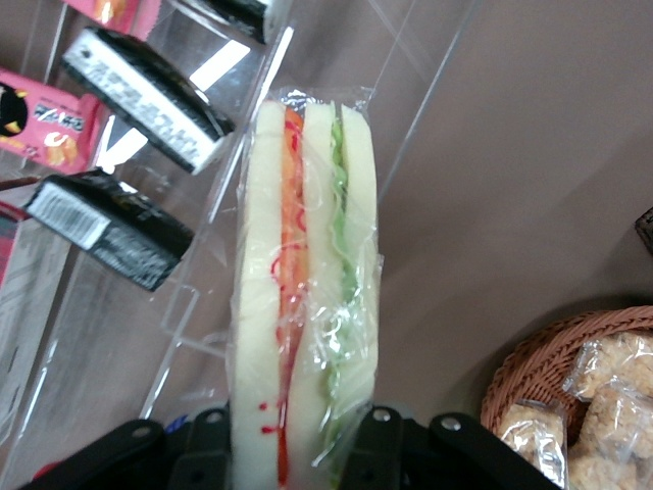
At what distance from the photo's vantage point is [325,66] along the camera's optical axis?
0.32 meters

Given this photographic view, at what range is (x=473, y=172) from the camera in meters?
0.35

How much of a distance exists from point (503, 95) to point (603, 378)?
280mm

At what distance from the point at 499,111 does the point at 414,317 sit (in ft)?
0.67

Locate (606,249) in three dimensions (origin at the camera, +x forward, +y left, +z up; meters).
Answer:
(0.386, -0.273, -0.004)

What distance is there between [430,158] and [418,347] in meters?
0.19

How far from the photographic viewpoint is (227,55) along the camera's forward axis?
304mm

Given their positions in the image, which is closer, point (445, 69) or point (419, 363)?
point (445, 69)

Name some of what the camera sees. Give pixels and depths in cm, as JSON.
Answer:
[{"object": "sandwich", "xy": [260, 306], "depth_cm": 11.6}]

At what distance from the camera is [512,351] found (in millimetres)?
410

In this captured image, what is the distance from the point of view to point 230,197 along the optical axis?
0.34 m

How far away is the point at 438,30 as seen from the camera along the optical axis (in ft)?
1.05

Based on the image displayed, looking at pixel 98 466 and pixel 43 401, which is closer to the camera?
pixel 98 466

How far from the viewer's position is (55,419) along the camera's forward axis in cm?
37.6

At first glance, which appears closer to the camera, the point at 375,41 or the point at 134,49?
the point at 134,49

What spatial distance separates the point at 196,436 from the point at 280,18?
183 mm

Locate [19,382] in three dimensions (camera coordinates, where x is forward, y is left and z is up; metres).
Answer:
(0.319, 0.255, -0.112)

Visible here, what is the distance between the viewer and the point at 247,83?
0.31m
